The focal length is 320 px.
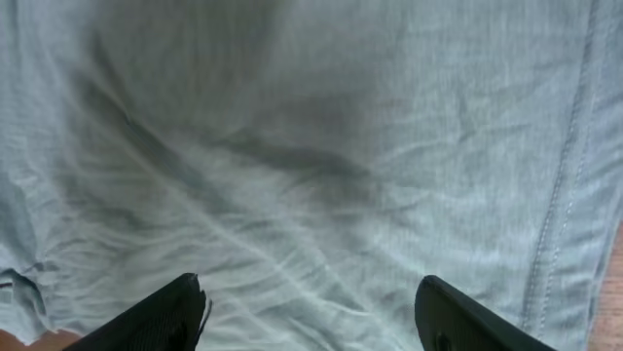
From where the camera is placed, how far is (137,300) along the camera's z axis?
0.282 meters

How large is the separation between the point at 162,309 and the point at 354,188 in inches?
4.78

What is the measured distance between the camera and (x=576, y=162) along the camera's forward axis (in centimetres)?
13.0

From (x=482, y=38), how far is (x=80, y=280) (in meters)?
0.396

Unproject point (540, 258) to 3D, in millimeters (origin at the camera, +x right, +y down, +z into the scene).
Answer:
(105, 38, 142)

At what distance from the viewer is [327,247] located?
7.41 inches

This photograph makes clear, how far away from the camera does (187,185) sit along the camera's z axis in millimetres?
230

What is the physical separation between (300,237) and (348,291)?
0.042 m

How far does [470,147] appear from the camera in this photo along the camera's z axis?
146 millimetres

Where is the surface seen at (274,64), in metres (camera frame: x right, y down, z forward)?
(-0.020, -0.063, 0.183)

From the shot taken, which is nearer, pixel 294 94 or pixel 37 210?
pixel 294 94

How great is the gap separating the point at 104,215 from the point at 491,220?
0.300m

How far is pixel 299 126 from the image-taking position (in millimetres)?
183

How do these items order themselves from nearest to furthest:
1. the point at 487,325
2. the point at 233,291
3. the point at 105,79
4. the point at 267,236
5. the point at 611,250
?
the point at 487,325 < the point at 611,250 < the point at 267,236 < the point at 233,291 < the point at 105,79

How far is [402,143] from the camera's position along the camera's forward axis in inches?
6.26

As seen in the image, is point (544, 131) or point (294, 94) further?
point (294, 94)

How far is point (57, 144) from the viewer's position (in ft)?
0.967

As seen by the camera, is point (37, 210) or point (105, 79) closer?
point (105, 79)

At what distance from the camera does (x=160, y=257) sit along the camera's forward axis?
0.846 ft

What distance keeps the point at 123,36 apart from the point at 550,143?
0.903 feet

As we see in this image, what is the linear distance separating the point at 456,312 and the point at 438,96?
0.107 metres

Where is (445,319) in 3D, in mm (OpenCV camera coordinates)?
(33, 35, 77)

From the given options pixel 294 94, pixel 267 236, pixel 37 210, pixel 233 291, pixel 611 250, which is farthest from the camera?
pixel 37 210
